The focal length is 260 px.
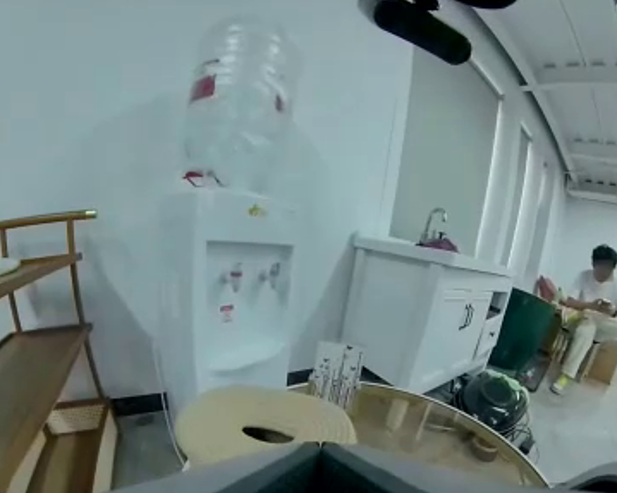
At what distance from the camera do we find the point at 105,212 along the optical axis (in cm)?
76.0

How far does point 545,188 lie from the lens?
292.0cm

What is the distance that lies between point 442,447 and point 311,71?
1370 mm

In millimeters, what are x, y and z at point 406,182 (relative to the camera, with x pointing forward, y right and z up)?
(1482, 559, 384)

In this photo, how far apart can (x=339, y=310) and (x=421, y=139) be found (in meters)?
1.14

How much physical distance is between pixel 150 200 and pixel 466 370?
1.69m

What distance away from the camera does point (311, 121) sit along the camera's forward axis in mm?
1090

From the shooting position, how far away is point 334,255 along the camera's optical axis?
47.74 inches

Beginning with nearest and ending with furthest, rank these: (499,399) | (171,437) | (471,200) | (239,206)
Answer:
(239,206), (171,437), (499,399), (471,200)

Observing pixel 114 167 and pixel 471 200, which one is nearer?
pixel 114 167

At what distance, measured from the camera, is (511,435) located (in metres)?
0.81

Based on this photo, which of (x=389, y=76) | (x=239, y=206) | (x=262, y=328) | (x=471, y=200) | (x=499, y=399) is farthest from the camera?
(x=471, y=200)

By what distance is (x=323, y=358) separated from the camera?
447 millimetres

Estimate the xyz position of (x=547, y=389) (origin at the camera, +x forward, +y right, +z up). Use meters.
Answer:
(1.374, 1.901, -0.999)

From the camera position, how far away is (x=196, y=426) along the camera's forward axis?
0.782ft

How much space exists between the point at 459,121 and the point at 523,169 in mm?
1631

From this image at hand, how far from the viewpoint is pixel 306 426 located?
10.22 inches

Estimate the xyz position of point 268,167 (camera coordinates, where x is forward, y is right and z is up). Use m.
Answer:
(0.688, -0.102, 0.208)

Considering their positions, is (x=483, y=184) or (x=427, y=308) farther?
(x=483, y=184)

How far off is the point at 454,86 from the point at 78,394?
2719 mm

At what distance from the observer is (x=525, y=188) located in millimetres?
2672

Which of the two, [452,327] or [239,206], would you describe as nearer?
[239,206]

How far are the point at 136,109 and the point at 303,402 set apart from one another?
1.00m
